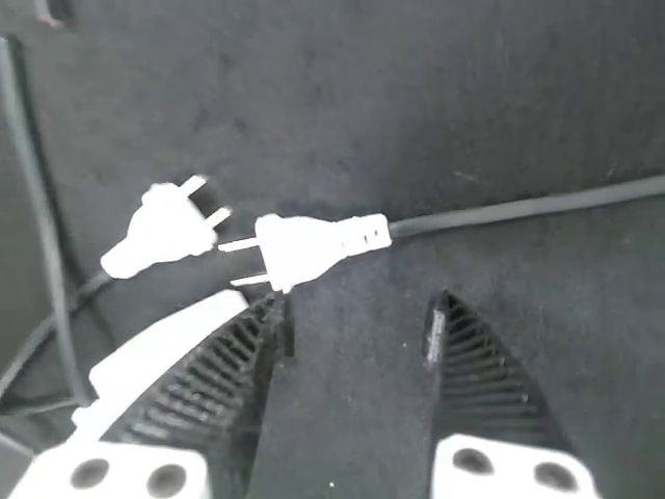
Is point 502,99 less than 7 centimeters out from the lens? Reply YES or NO.

NO.

Which is the more faraway one, point 467,204 or point 267,326? Reply in plain English.

Point 467,204 is the more distant one.

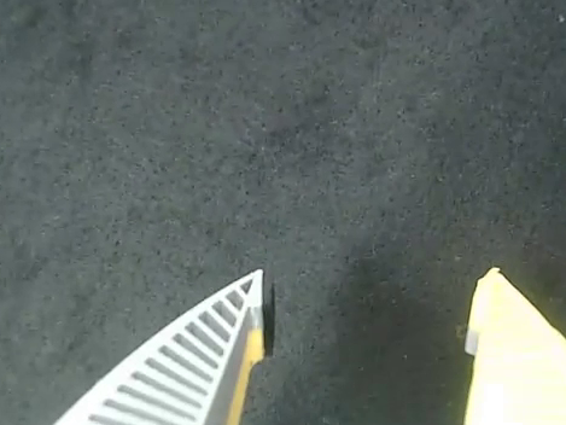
Is point 290,180 less than 20 centimeters out from the lens? Reply YES or NO.

YES.

